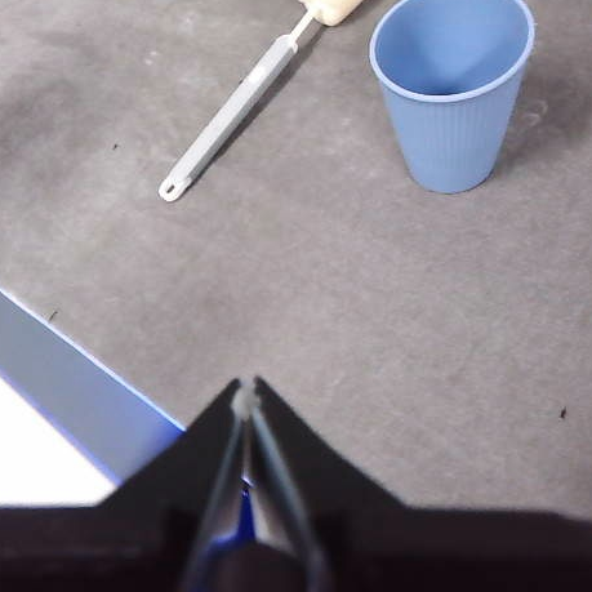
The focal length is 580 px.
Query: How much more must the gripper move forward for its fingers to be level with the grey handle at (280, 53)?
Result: Something like 381mm.
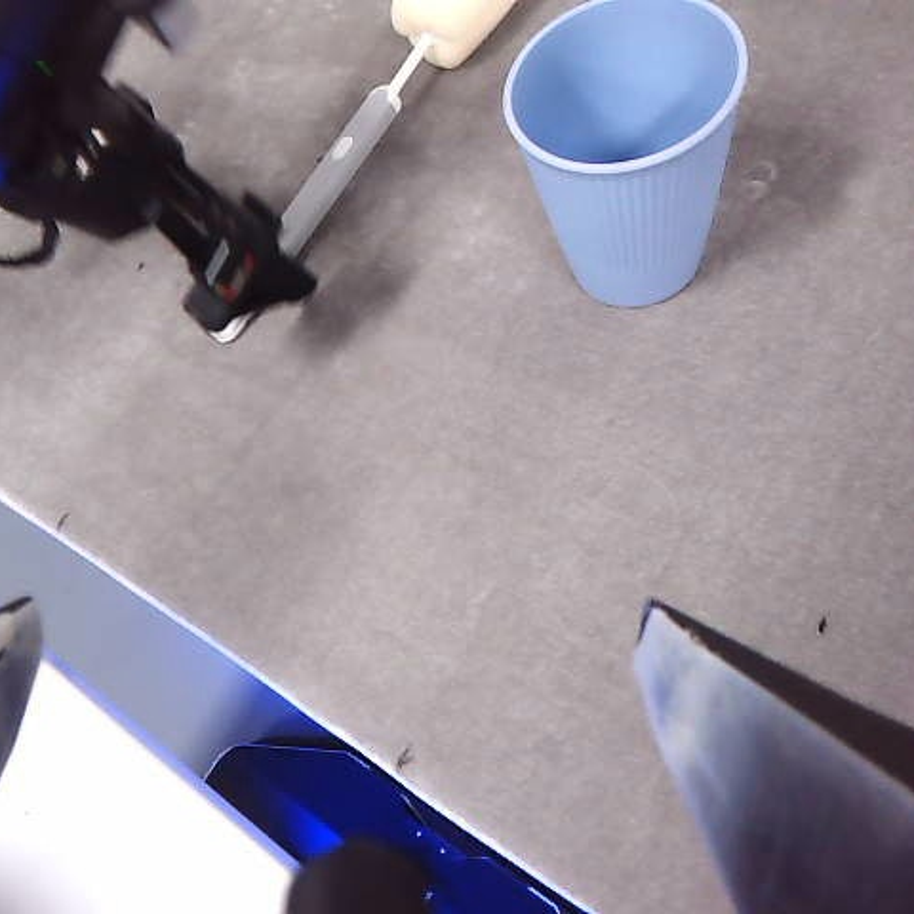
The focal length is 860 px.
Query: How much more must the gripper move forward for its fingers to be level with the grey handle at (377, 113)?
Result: Something like 380mm.
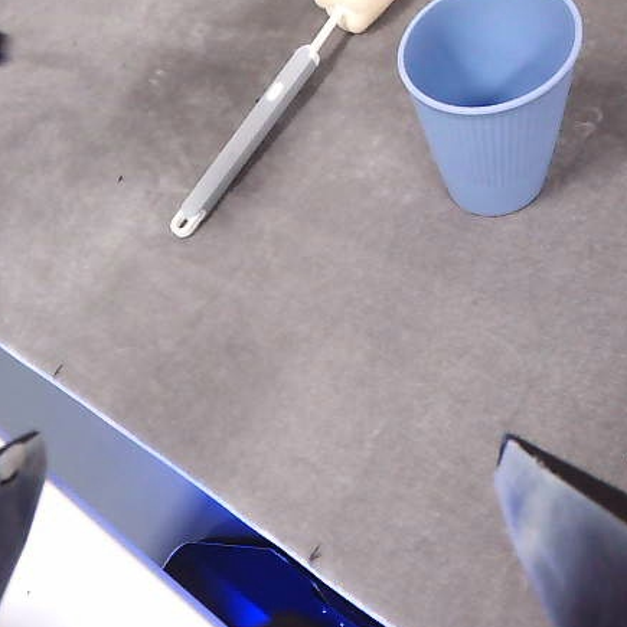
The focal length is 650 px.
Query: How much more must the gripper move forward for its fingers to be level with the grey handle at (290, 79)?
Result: Something like 375mm.
